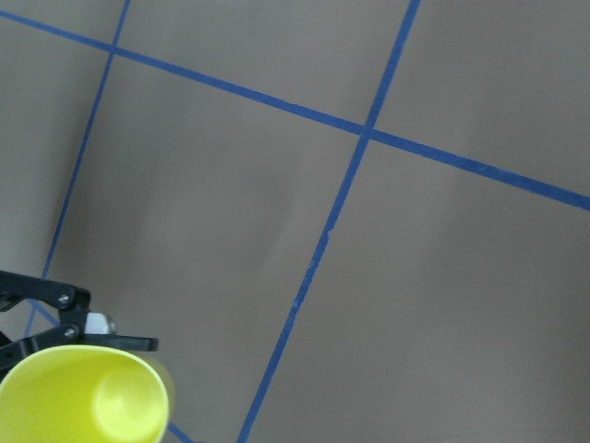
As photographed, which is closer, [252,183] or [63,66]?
[252,183]

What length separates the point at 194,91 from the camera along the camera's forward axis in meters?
0.52

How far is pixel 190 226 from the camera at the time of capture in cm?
50.9

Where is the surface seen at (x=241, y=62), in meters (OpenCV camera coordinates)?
(-0.061, -0.179, 0.484)

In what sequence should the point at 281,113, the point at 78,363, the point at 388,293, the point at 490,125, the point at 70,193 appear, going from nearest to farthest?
1. the point at 78,363
2. the point at 490,125
3. the point at 388,293
4. the point at 281,113
5. the point at 70,193

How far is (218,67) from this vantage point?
19.69 inches

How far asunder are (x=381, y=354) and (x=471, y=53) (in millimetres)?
278

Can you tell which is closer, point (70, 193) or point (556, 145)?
point (556, 145)

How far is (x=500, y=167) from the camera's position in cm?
35.1

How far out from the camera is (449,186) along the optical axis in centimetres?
37.0

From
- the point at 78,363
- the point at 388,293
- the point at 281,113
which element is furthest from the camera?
the point at 281,113

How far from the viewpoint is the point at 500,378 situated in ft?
1.13

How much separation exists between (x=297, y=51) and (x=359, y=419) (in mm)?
373

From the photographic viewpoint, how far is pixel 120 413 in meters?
0.29

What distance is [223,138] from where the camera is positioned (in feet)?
1.61

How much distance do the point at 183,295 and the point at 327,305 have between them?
0.19 metres

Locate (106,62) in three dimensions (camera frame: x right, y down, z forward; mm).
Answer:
(-265, -222, 597)

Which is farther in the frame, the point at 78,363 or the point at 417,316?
the point at 417,316

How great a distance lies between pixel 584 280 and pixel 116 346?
33.6 cm

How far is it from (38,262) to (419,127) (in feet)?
1.95

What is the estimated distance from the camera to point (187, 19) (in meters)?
0.53

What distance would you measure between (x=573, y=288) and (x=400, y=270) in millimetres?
133

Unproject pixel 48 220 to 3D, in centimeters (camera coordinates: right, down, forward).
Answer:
(-37.5, 0.0, 64.5)
